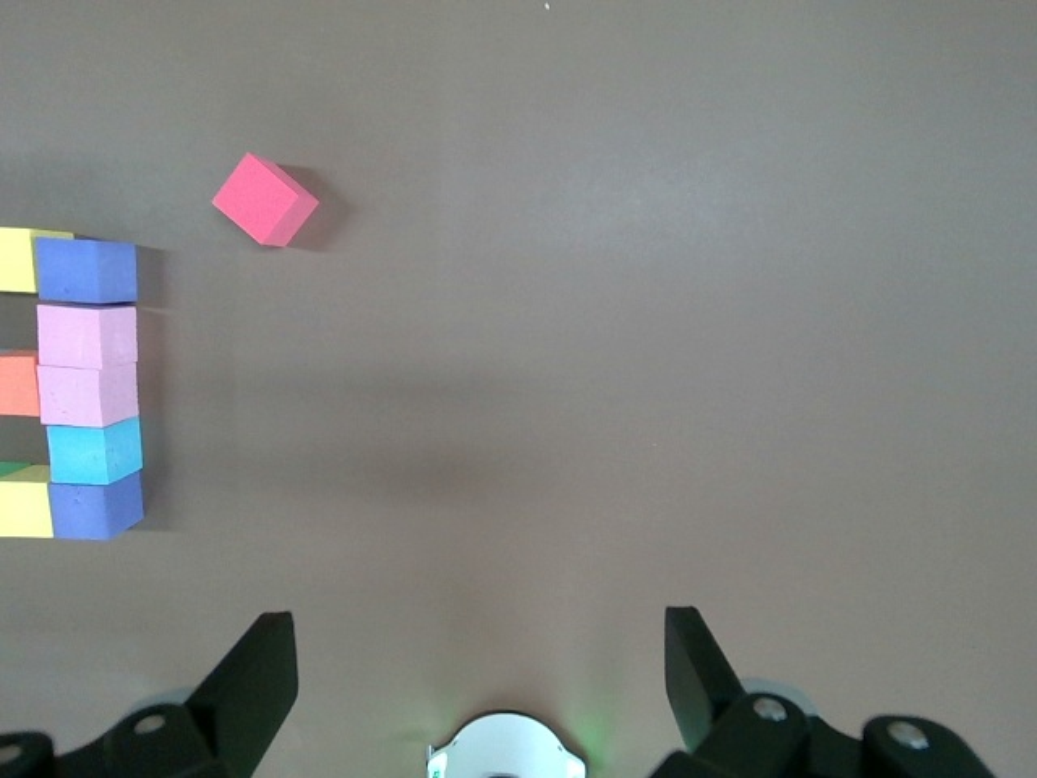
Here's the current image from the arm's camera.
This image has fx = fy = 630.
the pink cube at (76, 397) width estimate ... 6 cm
